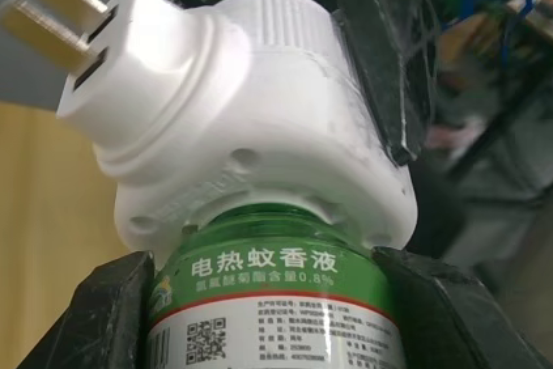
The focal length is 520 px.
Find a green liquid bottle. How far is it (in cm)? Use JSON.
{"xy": [275, 348], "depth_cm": 6.5}
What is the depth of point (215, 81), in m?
0.085
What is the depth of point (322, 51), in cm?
9.6
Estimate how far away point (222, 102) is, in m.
0.084
